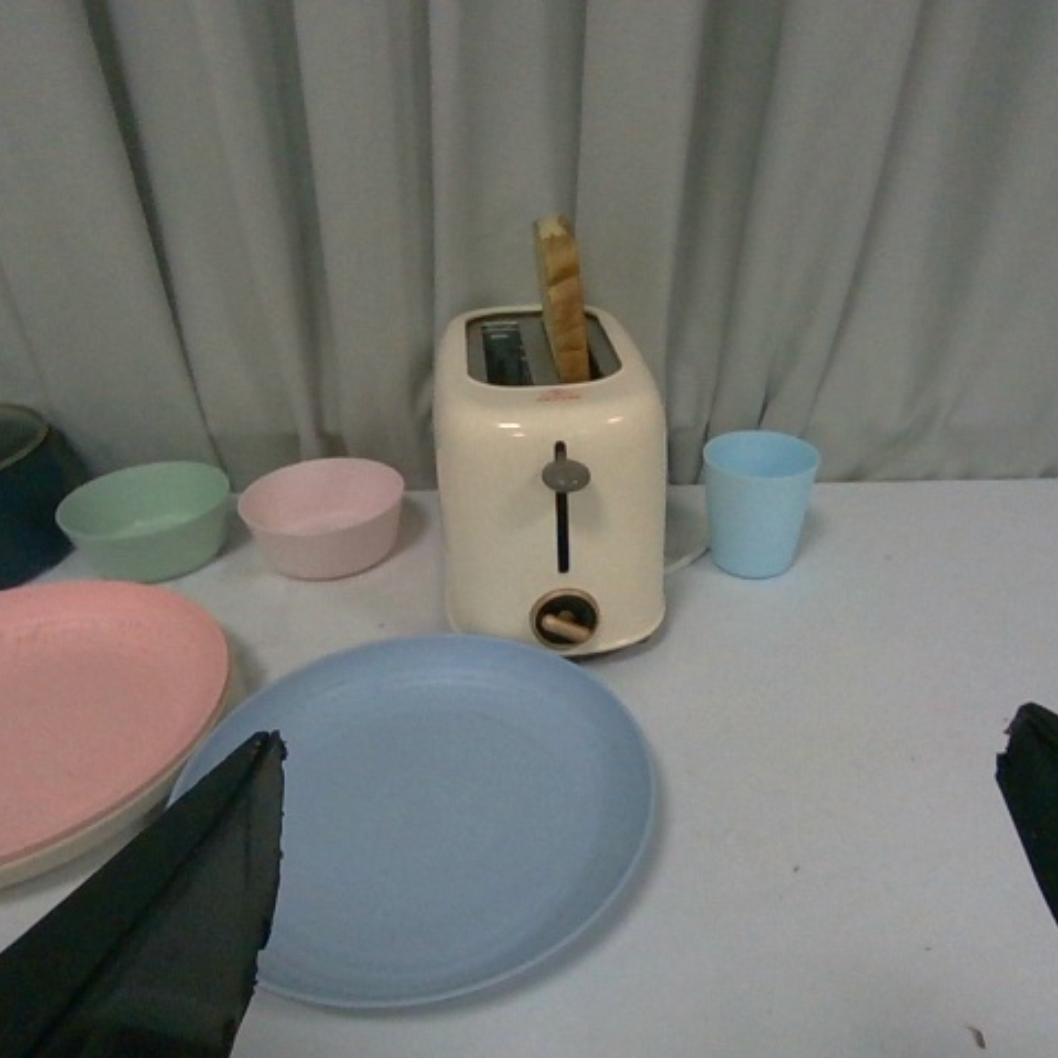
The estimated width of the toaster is 0.126 m.
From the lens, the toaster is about 0.450 m away.
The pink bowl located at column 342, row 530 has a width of 0.114 m.
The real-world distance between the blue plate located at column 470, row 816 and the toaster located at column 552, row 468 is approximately 0.177 m.
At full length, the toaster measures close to 0.182 m.
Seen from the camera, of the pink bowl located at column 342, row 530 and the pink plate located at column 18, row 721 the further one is the pink bowl.
